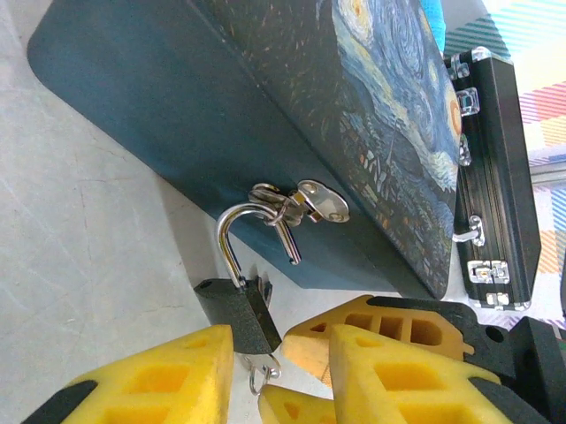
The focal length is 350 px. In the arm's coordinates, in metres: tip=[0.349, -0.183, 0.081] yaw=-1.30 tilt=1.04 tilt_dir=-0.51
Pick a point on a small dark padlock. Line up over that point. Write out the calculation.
Small dark padlock: at (236, 300)
Where the gripper would land: (156, 328)
Error right in the picture ~ 0.015 m
Error up in the picture ~ 0.010 m
Picture right, in the arm's axes = (cos(yaw), sin(yaw)) = (cos(-1.30), sin(-1.30)) = (0.267, -0.964)
Picture up, in the arm's axes = (-sin(yaw), cos(yaw)) = (0.964, 0.267)
Move = error right * picture right + error up * picture up = 0.015 * (0.267, -0.964) + 0.010 * (0.964, 0.267) = (0.014, -0.012) m
New position = tip + move = (0.349, -0.183) + (0.014, -0.012) = (0.363, -0.195) m
Distance to move = sqrt(0.014**2 + (-0.012)**2) = 0.018 m
Already lined up (within 0.02 m)? 0.018 < 0.02, so yes
